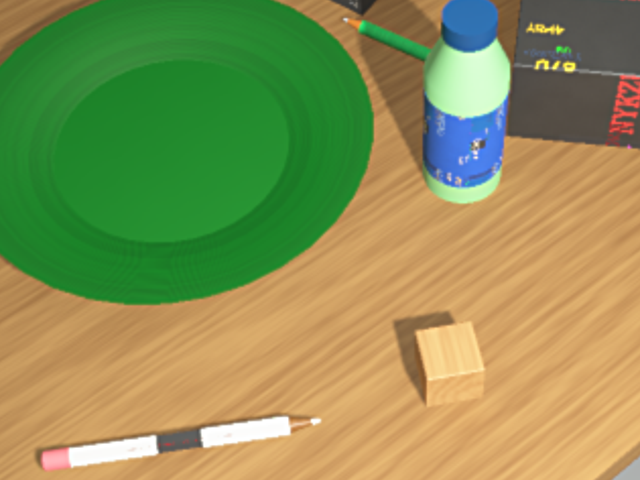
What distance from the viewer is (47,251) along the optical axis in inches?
29.33

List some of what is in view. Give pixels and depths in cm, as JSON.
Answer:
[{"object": "pen", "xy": [389, 39], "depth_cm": 83.6}, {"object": "bottle", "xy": [466, 102], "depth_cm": 69.0}, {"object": "plate", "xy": [167, 145], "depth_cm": 80.0}]

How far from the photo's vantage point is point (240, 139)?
79.9cm

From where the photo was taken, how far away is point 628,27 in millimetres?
751

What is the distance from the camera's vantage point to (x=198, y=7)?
2.800 feet

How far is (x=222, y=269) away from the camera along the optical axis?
2.392 ft

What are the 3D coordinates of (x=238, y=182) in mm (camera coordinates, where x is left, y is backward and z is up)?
(50, -779, 36)

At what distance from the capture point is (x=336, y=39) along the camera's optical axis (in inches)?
32.40

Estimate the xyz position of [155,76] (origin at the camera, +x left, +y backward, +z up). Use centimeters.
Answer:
(10.8, -83.5, 10.7)

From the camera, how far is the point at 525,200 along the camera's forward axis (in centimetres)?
76.3

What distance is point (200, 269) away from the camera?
2.402 feet
